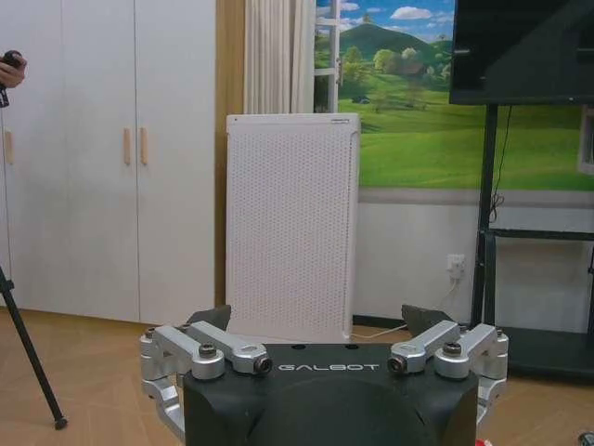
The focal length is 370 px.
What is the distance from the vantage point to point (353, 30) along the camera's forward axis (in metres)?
1.866

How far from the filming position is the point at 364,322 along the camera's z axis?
6.617 ft

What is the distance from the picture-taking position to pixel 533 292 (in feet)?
5.943

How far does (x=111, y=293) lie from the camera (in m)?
1.792

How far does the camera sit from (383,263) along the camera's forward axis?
1968 mm

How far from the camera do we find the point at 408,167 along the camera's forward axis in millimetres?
1881

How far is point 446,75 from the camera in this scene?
1789 mm

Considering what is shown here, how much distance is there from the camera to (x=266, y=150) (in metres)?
1.503

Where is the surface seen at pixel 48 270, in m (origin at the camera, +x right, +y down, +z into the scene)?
(-1.278, 0.210, 1.863)

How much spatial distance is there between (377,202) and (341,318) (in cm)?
70.8

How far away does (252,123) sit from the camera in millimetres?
1501

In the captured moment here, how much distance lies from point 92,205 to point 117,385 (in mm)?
867

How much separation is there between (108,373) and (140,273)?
1.559 ft

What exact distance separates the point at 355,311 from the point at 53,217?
1.649 metres

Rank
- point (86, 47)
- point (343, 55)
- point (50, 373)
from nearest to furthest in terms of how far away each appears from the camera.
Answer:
point (50, 373), point (86, 47), point (343, 55)

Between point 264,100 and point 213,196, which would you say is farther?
point 264,100

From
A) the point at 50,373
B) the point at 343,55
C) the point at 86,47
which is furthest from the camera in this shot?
the point at 343,55

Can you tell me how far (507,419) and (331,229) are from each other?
0.898 metres

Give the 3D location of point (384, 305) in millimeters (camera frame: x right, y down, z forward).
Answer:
(477, 412, 1992)

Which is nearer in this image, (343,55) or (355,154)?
(355,154)

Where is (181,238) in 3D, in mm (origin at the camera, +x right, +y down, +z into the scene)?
(-532, 39, 1676)

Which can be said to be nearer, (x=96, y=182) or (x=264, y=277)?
(x=264, y=277)

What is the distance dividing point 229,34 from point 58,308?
161.4cm
